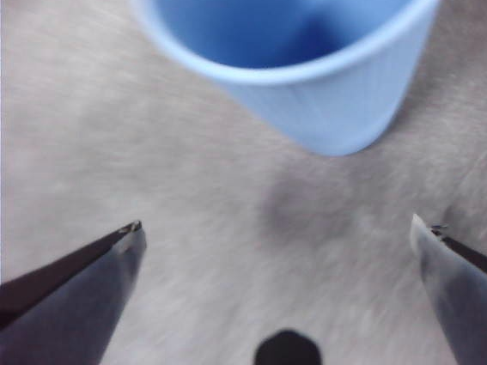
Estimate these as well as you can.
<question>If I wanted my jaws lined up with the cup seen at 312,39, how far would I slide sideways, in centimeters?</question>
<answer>1.5 centimeters to the right, approximately.</answer>
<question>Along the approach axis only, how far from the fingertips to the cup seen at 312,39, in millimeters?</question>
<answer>Something like 73 millimeters.</answer>
